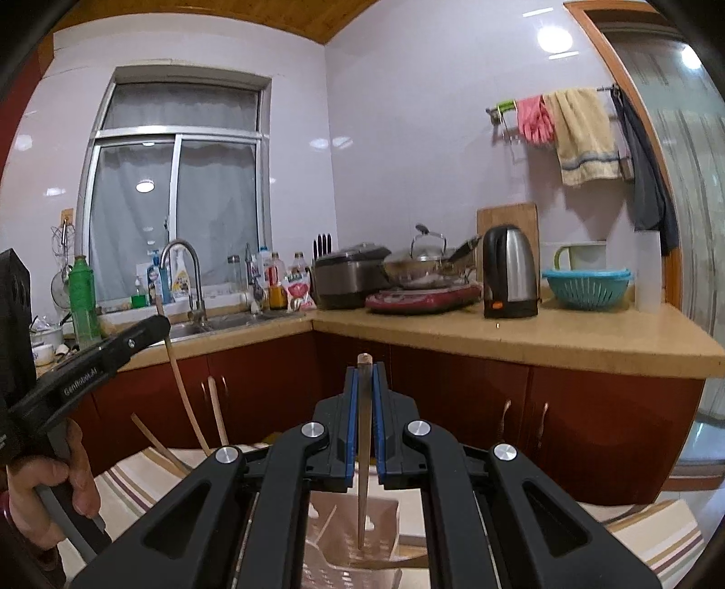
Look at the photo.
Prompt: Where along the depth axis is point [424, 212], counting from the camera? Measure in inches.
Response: 47.9 in

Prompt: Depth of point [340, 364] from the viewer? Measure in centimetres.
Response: 88.1 cm

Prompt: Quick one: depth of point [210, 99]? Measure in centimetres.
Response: 127.0 cm

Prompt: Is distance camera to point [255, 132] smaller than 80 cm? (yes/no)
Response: No

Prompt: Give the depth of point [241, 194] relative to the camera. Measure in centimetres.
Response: 149.6 cm

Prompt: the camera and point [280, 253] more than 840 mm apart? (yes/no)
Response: Yes

